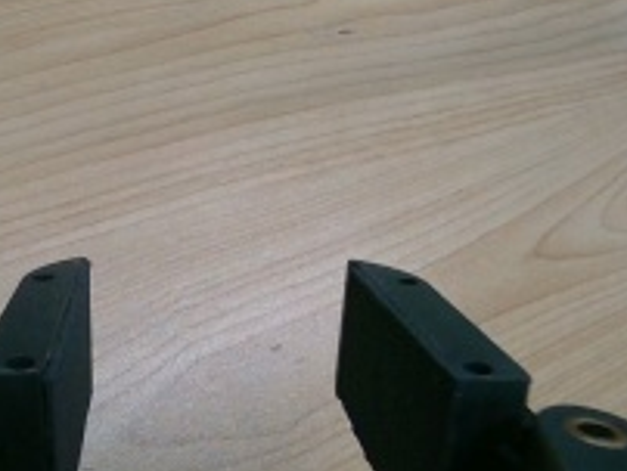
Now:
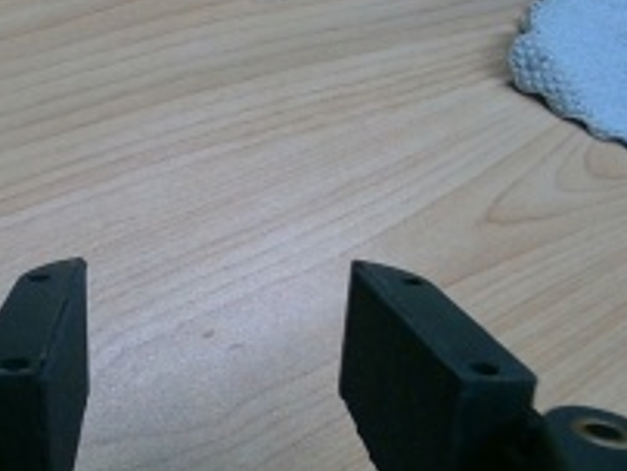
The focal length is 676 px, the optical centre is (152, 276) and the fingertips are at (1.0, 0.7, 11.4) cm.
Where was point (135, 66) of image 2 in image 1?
[203, 92]
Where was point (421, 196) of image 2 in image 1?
[472, 228]
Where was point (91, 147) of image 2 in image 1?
[164, 166]
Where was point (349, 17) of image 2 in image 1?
[403, 54]
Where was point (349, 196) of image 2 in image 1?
[405, 225]
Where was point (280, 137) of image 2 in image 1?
[341, 166]
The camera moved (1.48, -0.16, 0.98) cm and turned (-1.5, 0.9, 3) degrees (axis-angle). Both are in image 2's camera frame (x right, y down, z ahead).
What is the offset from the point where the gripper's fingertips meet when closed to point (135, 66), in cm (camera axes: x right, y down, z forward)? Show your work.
Match in image 1: (203, 92)
Lens distortion: small
Corrected for the turn = (203, 92) rotated by (1.5, -0.9, -3) degrees = (182, 71)
Disparity in x = 182 - 135 = 47 px
Pixels from centre = 182 - 152 = 30 px
Depth = (focal length · move right - pixels from centre · move ahead) / disparity = (676 · 1.48 - 30 · 0.98) / 47 = (1000.48 - 29.4) / 47 = 971.08 / 47 = 20.7 cm
Right of the camera = (x - centre x) · depth / focal length = (135 - 152) · 20.7 / 676 = -0.5 cm
Down from the camera = (y - centre y) · depth / focal length = (66 - 276) · 20.7 / 676 = -6.4 cm
From the fingertips = (right, down, depth) - fingertips = (-0.5, -6.4, 20.7) - (1.0, 0.7, 11.4) = (-1.5, -7.1, 9.3) cm
Would closing now pinch that exact spot? no
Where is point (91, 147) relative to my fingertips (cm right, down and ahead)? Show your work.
Match in image 1: (164, 166)
Lens distortion: small
Corrected for the turn = (164, 166) rotated by (1.5, -0.9, -3) degrees = (147, 148)
Disparity in x = 147 - 91 = 56 px
Pixels from centre = 147 - 152 = -5 px
Depth = (focal length · move right - pixels from centre · move ahead) / disparity = (676 · 1.48 - (-5) · 0.98) / 56 = (1000.48 - (-4.9)) / 56 = 1005.38 / 56 = 18.0 cm
Right of the camera = (x - centre x) · depth / focal length = (91 - 152) · 18.0 / 676 = -1.6 cm
Down from the camera = (y - centre y) · depth / focal length = (147 - 276) · 18.0 / 676 = -3.4 cm
From the fingertips = (right, down, depth) - fingertips = (-1.6, -3.4, 18.0) - (1.0, 0.7, 11.4) = (-2.6, -4.1, 6.6) cm
Would closing now pinch that exact spot? no
